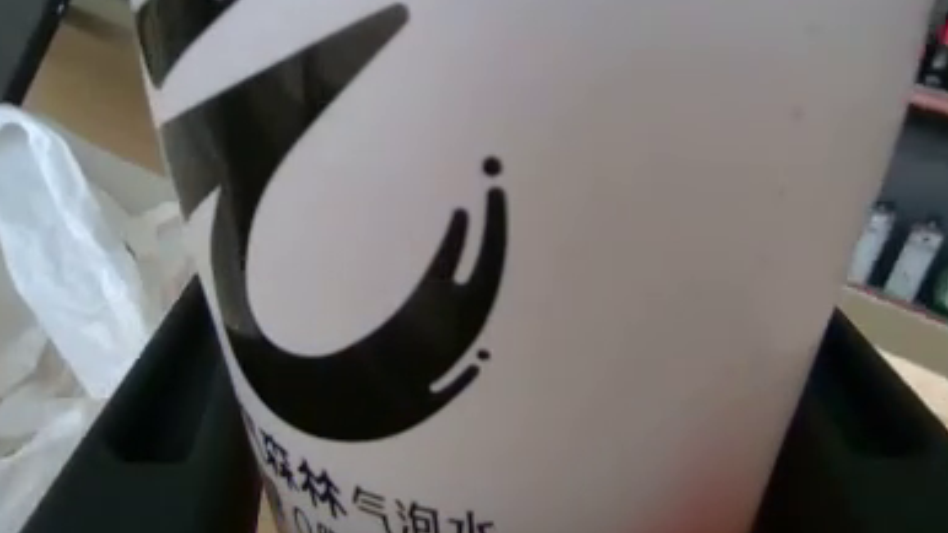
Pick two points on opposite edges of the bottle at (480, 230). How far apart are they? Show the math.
True span ≈ 5.7 cm
Edges: (192, 230), (853, 230)
Apparent span = 853 - 192 = 661 px
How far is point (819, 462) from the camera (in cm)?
8.0
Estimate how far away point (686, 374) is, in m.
0.067
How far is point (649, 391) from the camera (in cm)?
6.7
